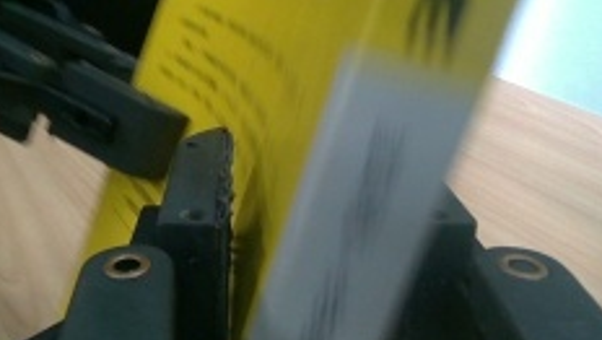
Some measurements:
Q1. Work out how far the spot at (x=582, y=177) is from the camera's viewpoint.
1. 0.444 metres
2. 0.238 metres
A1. 1.

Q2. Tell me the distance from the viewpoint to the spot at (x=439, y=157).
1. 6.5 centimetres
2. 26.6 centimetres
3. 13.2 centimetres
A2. 1.

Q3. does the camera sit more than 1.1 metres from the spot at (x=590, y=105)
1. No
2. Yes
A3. 2.

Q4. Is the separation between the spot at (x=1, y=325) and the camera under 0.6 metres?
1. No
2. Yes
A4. 2.

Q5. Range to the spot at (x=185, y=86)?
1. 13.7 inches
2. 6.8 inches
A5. 2.

